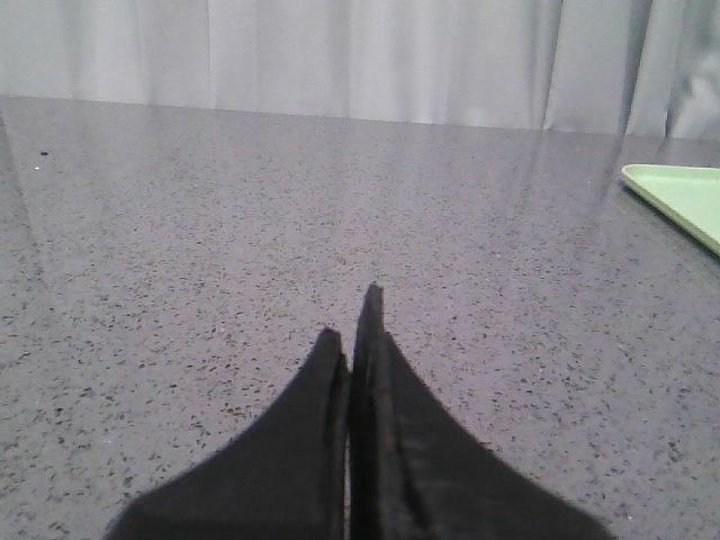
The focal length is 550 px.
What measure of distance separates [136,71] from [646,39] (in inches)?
25.59

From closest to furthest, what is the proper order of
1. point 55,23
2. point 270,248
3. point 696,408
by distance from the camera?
point 696,408, point 270,248, point 55,23

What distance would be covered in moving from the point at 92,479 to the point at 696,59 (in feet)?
2.636

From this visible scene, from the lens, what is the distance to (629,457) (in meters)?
0.211

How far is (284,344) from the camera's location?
26.4 centimetres

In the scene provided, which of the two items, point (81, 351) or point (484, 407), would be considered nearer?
point (484, 407)

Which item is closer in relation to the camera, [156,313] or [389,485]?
[389,485]

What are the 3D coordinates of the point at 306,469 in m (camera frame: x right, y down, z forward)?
(-0.007, 0.027, 0.067)

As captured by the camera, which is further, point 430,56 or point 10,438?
point 430,56

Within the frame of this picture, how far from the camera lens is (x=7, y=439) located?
0.202 m

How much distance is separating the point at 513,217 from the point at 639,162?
27.0cm

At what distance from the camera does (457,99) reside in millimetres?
738

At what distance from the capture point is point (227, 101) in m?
0.740

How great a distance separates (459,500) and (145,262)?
1.006ft

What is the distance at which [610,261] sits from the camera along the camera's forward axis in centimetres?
37.1

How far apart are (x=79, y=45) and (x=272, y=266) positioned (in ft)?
1.816

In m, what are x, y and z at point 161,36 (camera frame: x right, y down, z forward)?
(-0.253, -0.264, 0.705)

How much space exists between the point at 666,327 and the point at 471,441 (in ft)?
0.869

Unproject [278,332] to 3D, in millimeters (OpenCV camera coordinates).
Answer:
(-41, 43, 274)

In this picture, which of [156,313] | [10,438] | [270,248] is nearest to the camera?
[10,438]

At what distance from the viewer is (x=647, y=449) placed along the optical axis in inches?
8.46

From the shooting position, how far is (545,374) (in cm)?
25.4

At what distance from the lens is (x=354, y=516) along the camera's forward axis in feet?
0.302
